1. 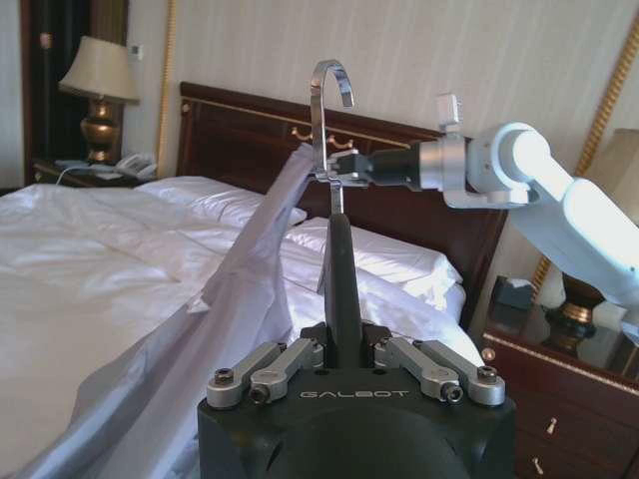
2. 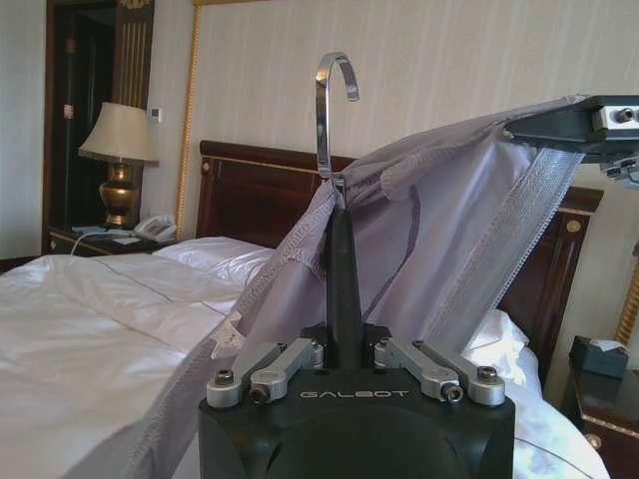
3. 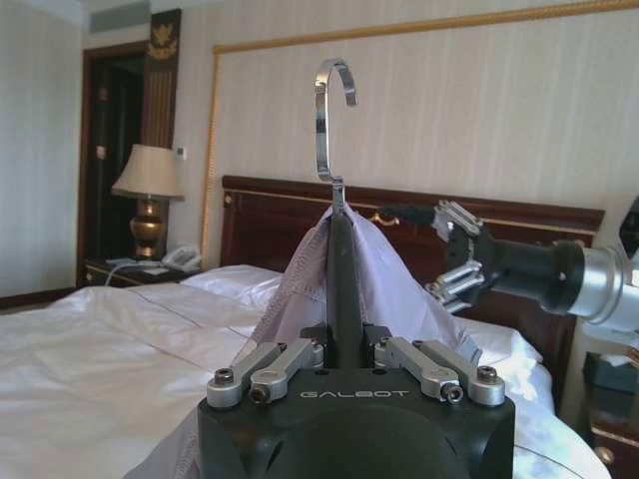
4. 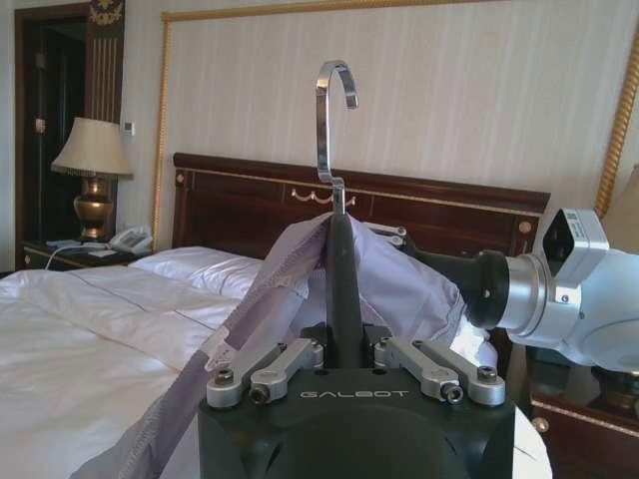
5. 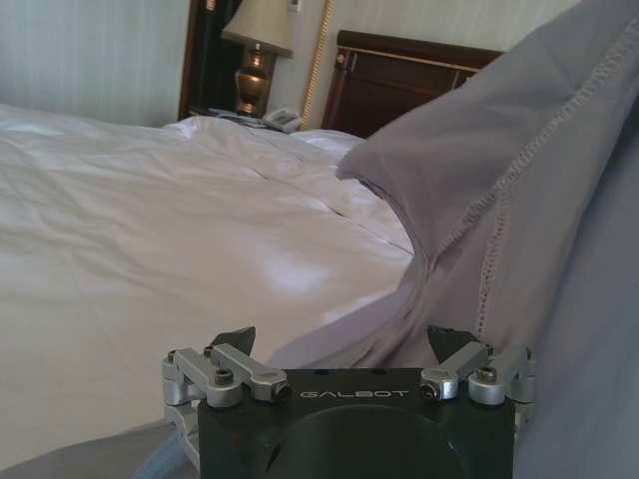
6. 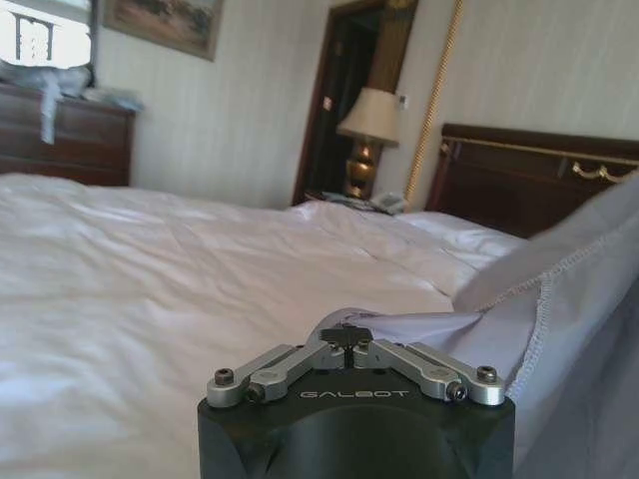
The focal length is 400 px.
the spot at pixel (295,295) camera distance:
2.7 feet.
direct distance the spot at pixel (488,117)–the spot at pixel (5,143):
9.3 feet.
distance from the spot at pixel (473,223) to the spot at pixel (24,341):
6.7 feet.
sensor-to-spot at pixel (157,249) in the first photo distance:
4.1 feet.
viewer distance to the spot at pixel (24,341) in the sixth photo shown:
1.6 feet.
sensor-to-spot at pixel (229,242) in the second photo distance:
6.8 feet.
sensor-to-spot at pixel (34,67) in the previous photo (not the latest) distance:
8.9 feet.
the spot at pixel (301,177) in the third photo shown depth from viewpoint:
7.4 feet.
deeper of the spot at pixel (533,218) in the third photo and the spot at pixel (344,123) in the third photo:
The spot at pixel (344,123) in the third photo.
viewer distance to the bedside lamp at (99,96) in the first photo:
7.7 feet.
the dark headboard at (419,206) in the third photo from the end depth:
5.9 feet.
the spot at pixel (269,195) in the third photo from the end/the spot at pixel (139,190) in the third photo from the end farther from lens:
The spot at pixel (139,190) in the third photo from the end.
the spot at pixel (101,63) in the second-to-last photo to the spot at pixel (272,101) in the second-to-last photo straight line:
4.7 feet.
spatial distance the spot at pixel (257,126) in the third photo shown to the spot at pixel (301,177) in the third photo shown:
1.5 feet.
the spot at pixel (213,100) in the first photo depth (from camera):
7.5 feet.
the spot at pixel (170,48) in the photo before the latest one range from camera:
10.8 feet.
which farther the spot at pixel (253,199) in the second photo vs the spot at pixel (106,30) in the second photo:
The spot at pixel (106,30) in the second photo.
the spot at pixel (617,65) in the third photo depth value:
4.9 feet.
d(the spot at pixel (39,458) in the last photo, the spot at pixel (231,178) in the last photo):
11.4 feet.
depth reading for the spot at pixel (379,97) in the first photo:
6.3 feet.
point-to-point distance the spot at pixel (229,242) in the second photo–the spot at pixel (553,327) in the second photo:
5.0 feet.
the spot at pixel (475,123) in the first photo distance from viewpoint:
5.8 feet.
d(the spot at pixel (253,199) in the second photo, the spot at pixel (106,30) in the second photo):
7.4 feet.
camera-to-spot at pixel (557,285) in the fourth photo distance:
1.0 feet.
